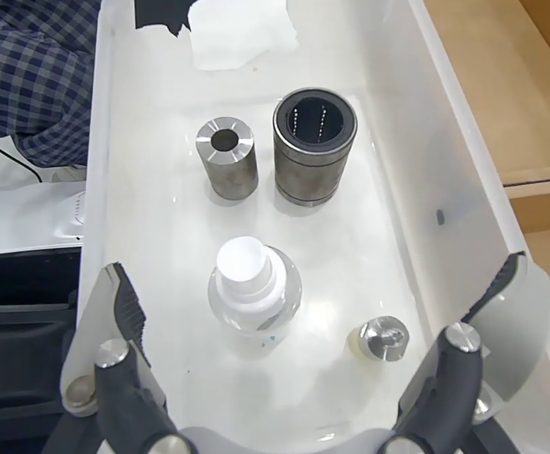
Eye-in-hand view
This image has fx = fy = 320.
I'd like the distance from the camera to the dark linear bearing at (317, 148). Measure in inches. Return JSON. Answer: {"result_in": 7.3}
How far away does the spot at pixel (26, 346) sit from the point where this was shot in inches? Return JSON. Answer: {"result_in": 19.4}
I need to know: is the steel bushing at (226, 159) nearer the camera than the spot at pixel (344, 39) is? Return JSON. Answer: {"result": true}
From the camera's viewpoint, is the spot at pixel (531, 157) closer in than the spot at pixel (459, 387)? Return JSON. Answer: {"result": false}
